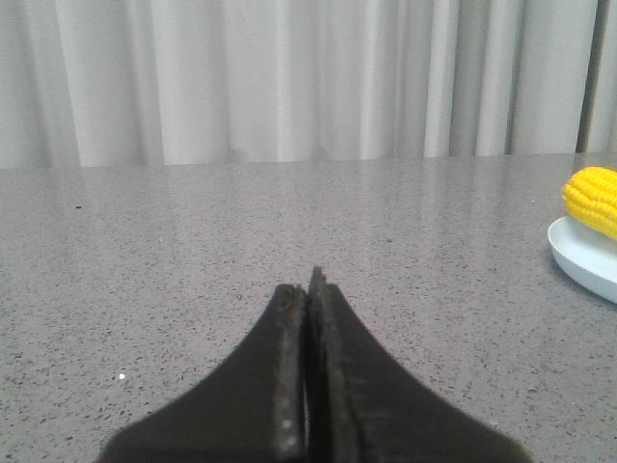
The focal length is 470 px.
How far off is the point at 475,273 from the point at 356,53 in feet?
1.488

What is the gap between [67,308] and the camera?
13.09 inches

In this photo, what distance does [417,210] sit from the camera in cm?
51.3

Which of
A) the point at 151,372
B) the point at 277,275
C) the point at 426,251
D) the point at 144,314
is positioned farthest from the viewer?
the point at 426,251

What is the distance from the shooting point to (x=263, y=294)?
0.342 meters

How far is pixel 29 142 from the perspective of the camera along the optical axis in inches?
29.13

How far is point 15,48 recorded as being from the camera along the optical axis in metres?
0.695

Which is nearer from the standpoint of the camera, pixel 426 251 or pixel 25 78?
pixel 426 251

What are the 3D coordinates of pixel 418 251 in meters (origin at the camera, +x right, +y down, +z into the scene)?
(0.095, 0.036, 0.410)

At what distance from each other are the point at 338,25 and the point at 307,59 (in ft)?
0.220

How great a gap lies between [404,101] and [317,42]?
16.3 cm

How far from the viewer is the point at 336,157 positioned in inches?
30.33

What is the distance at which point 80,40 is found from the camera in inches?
26.85

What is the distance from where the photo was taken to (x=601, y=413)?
226 millimetres

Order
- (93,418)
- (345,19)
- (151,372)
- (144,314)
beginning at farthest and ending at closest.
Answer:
(345,19)
(144,314)
(151,372)
(93,418)

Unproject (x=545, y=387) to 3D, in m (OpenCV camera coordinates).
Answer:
(0.121, 0.091, 0.245)

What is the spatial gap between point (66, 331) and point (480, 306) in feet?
0.892

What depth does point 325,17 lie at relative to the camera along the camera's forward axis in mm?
705

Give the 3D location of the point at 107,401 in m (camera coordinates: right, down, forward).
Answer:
(-0.102, 0.097, 0.242)

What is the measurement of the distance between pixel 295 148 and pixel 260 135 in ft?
0.193

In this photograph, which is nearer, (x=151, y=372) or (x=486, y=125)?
(x=151, y=372)

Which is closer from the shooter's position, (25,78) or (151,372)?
(151,372)

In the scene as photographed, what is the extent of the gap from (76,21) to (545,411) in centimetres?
72.5
